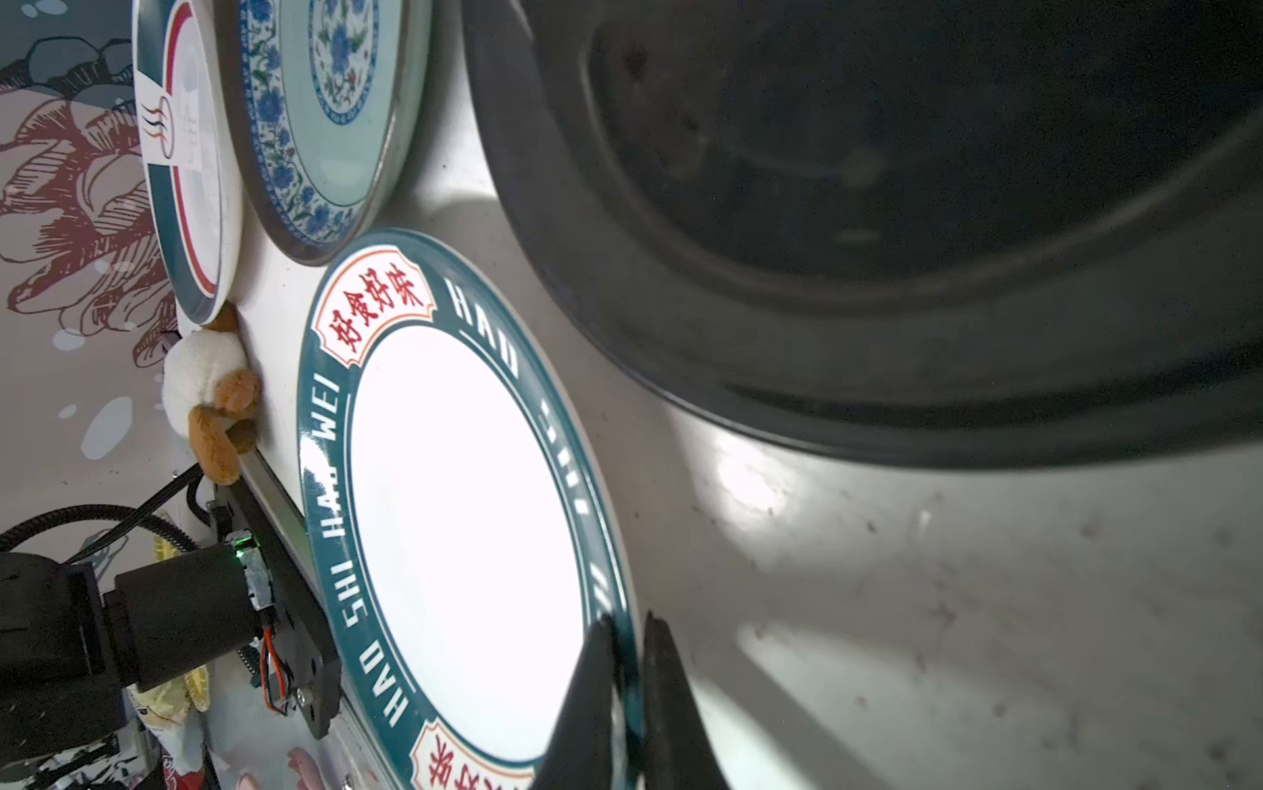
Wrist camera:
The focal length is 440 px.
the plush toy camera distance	25.4 centimetres
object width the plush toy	5.6 centimetres
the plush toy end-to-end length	8.2 centimetres
